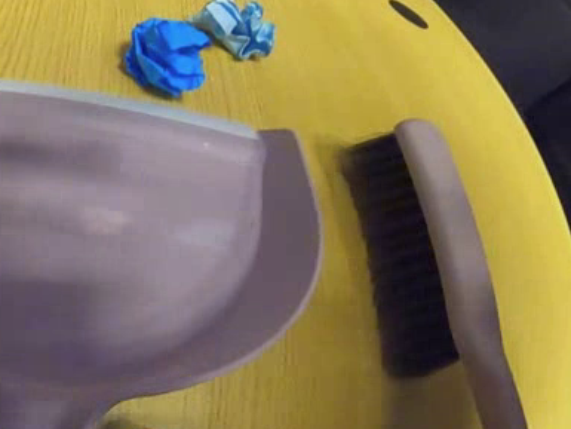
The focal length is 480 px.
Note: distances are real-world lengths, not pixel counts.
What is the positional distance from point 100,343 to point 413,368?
6.91 inches

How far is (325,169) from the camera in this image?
279 millimetres

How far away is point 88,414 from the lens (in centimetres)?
11.3

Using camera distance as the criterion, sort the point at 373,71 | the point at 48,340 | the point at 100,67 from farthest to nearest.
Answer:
the point at 373,71
the point at 100,67
the point at 48,340

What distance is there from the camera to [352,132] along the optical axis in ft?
1.03

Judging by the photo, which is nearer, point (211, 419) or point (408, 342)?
point (211, 419)

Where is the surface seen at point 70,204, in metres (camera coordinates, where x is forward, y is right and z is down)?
(0.164, -0.080, -0.005)

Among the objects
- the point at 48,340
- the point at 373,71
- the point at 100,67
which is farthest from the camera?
the point at 373,71

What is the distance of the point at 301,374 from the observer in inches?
8.16

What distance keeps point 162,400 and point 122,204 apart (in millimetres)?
88

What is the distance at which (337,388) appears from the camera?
216 millimetres

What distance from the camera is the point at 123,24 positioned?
256mm

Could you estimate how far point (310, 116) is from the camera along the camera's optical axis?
298 millimetres

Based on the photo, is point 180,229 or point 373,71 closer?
point 180,229

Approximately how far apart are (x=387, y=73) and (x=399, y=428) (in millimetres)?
302

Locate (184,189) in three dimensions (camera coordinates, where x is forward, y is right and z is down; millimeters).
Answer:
(191, -41, -11)

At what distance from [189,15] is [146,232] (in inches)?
7.70

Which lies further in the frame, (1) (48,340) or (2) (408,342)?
(2) (408,342)

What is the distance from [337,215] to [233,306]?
0.11 m

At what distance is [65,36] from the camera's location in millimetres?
229

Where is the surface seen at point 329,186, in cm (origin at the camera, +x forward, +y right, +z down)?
(27.4, 2.7, -1.8)

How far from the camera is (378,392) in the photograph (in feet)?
0.76

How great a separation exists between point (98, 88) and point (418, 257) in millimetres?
191
